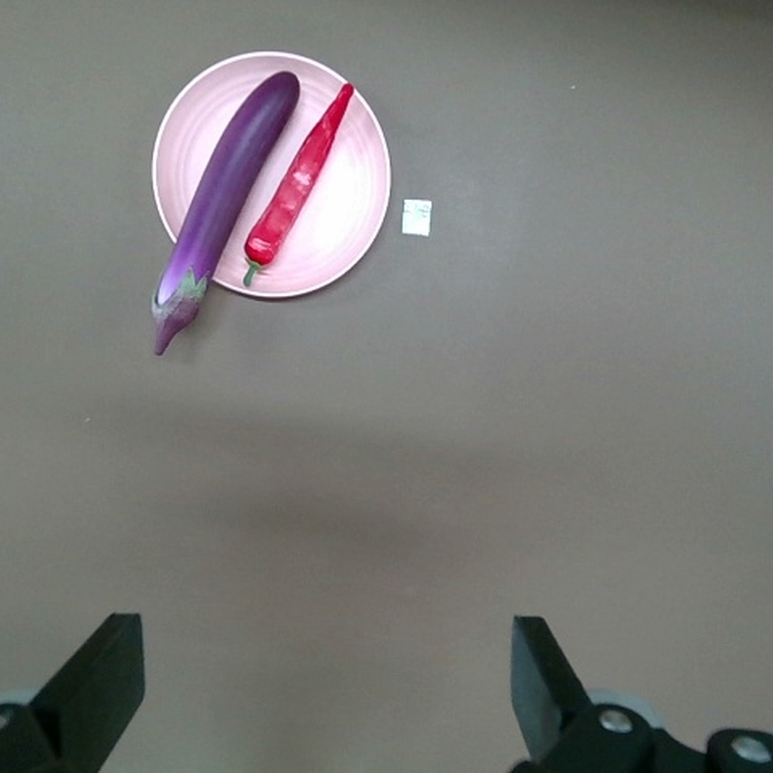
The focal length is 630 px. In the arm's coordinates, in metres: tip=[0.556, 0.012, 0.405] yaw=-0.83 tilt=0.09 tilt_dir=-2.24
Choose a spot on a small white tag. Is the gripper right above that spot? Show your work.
Small white tag: at (416, 210)
Spot straight below the gripper: (351, 384)
Error right in the picture ~ 0.060 m
Error up in the picture ~ 0.153 m
Picture right, in the arm's axes = (cos(yaw), sin(yaw)) = (cos(-0.83), sin(-0.83)) = (0.675, -0.738)
Picture up, in the arm's axes = (-sin(yaw), cos(yaw)) = (0.738, 0.675)
Move = error right * picture right + error up * picture up = 0.060 * (0.675, -0.738) + 0.153 * (0.738, 0.675) = (0.153, 0.059) m
Target = tip + move = (0.556, 0.012) + (0.153, 0.059) = (0.709, 0.071) m
Distance to move = sqrt(0.153**2 + 0.059**2) = 0.164 m
Lined up (within 0.02 m)? 0.164 >= 0.02, so no
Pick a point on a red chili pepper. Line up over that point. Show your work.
Red chili pepper: at (264, 240)
Spot straight below the gripper: (351, 384)
Error right in the picture ~ -0.069 m
Error up in the picture ~ 0.127 m
Picture right, in the arm's axes = (cos(yaw), sin(yaw)) = (cos(-0.83), sin(-0.83)) = (0.675, -0.738)
Picture up, in the arm's axes = (-sin(yaw), cos(yaw)) = (0.738, 0.675)
Move = error right * picture right + error up * picture up = -0.069 * (0.675, -0.738) + 0.127 * (0.738, 0.675) = (0.047, 0.137) m
Target = tip + move = (0.556, 0.012) + (0.047, 0.137) = (0.603, 0.149) m
Distance to move = sqrt(0.047**2 + 0.137**2) = 0.145 m
Lined up before moving (within 0.02 m)? 0.145 >= 0.02, so no
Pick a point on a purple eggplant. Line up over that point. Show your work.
Purple eggplant: at (252, 136)
Spot straight below the gripper: (351, 384)
Error right in the picture ~ -0.074 m
Error up in the picture ~ 0.209 m
Picture right, in the arm's axes = (cos(yaw), sin(yaw)) = (cos(-0.83), sin(-0.83)) = (0.675, -0.738)
Picture up, in the arm's axes = (-sin(yaw), cos(yaw)) = (0.738, 0.675)
Move = error right * picture right + error up * picture up = -0.074 * (0.675, -0.738) + 0.209 * (0.738, 0.675) = (0.104, 0.196) m
Target = tip + move = (0.556, 0.012) + (0.104, 0.196) = (0.660, 0.208) m
Distance to move = sqrt(0.104**2 + 0.196**2) = 0.222 m
Lined up before moving (within 0.02 m)? 0.222 >= 0.02, so no
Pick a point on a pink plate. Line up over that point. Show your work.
Pink plate: at (337, 226)
Spot straight below the gripper: (351, 384)
Error right in the picture ~ -0.009 m
Error up in the picture ~ 0.140 m
Picture right, in the arm's axes = (cos(yaw), sin(yaw)) = (cos(-0.83), sin(-0.83)) = (0.675, -0.738)
Picture up, in the arm's axes = (-sin(yaw), cos(yaw)) = (0.738, 0.675)
Move = error right * picture right + error up * picture up = -0.009 * (0.675, -0.738) + 0.140 * (0.738, 0.675) = (0.097, 0.101) m
Target = tip + move = (0.556, 0.012) + (0.097, 0.101) = (0.653, 0.113) m
Distance to move = sqrt(0.097**2 + 0.101**2) = 0.140 m
Lined up before moving (within 0.02 m)? 0.140 >= 0.02, so no
